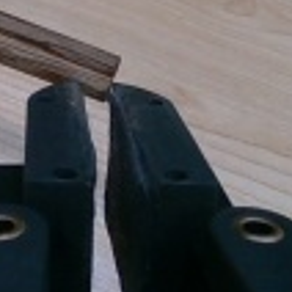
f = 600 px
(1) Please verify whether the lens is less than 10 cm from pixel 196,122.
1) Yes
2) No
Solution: 2
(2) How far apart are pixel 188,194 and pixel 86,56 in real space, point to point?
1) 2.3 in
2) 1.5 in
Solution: 2
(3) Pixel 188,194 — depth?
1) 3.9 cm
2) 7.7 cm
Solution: 2
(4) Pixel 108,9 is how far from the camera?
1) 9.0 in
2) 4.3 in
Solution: 1
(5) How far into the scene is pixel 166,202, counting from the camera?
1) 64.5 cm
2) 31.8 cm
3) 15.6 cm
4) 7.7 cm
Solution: 4
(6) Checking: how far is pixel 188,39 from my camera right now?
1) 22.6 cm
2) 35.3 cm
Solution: 1
